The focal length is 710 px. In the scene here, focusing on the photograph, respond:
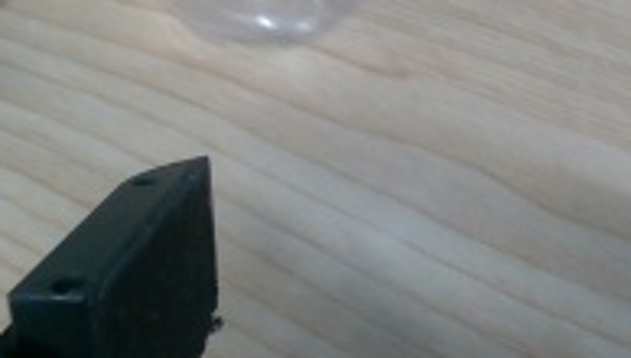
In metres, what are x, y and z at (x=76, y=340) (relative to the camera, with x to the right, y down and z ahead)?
(-0.022, 0.015, 0.068)

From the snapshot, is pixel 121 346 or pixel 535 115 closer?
pixel 121 346

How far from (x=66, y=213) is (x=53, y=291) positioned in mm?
77

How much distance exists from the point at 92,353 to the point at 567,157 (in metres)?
0.100

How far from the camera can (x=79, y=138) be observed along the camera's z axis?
0.149 meters

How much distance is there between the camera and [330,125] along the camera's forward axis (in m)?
0.145

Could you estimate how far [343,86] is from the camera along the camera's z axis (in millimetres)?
150

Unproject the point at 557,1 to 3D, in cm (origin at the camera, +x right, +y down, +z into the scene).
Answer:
(5.5, -4.0, 15.6)

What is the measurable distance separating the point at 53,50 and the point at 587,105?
0.116 m

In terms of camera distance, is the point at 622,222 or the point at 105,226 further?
the point at 622,222

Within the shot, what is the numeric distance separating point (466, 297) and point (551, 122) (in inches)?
1.66

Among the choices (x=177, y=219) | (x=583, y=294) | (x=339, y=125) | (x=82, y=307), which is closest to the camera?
(x=82, y=307)

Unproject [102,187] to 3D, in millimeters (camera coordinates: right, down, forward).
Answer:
(-41, 2, 143)

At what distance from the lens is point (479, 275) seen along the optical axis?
0.126m

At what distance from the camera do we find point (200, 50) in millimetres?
158

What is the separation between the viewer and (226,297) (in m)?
0.129

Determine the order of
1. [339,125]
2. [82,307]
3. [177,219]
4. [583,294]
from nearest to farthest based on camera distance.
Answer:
[82,307], [177,219], [583,294], [339,125]

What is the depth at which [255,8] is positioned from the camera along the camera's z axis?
0.150 m

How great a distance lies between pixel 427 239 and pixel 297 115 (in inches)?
1.50

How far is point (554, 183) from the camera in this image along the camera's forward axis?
0.134 m

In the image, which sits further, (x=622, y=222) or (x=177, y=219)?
(x=622, y=222)

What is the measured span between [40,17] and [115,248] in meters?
0.111

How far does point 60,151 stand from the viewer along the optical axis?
0.486 feet
